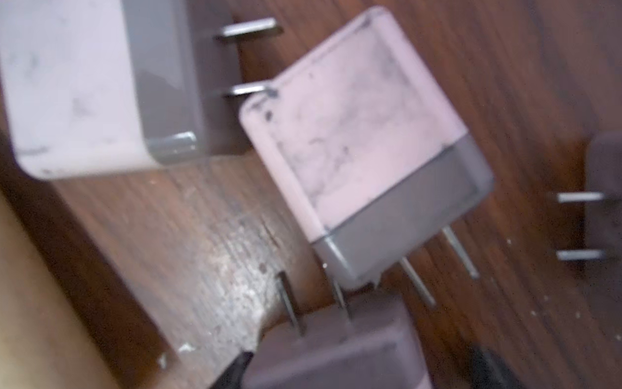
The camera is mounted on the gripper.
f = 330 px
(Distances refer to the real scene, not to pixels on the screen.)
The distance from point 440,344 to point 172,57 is 0.10 m.
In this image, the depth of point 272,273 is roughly 0.10 m.
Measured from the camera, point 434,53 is 0.09 m away.
